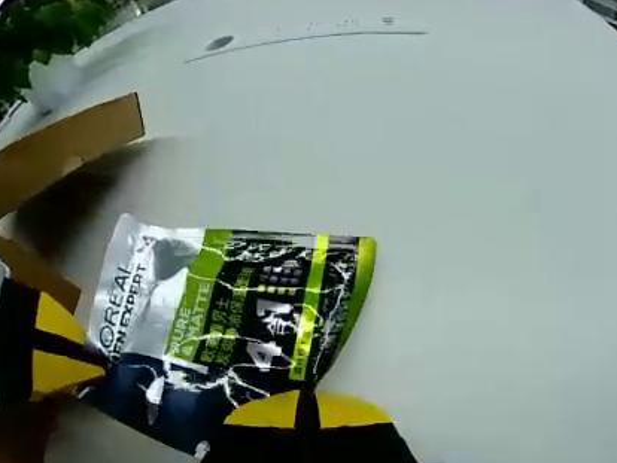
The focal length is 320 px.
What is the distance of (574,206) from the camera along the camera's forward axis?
5.37 inches

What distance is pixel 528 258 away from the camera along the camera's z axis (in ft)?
0.424

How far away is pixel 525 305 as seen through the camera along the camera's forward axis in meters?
0.118

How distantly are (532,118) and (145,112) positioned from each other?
36.1 cm

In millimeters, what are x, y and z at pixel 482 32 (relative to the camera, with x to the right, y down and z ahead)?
(191, -226, 257)

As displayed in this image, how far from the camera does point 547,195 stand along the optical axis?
14.4cm

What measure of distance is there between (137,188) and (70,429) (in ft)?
0.607

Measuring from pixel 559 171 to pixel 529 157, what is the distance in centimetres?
2.3

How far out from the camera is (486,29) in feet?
0.859

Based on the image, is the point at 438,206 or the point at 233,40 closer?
the point at 438,206

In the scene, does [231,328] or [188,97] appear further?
[188,97]

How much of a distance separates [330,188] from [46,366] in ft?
0.576

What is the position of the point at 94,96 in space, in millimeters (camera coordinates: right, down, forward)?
(-355, -236, 402)

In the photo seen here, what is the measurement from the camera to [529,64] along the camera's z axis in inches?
8.47

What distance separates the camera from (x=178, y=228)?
0.186 m

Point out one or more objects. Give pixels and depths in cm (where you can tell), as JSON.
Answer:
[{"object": "round white table", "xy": [500, 173], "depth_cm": 15.8}, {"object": "pouch", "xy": [239, 304], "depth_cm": 14.6}, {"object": "green plant", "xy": [38, 30]}]

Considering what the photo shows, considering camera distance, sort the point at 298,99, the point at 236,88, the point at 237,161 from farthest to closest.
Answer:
the point at 236,88 > the point at 298,99 > the point at 237,161

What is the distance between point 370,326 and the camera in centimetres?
13.1
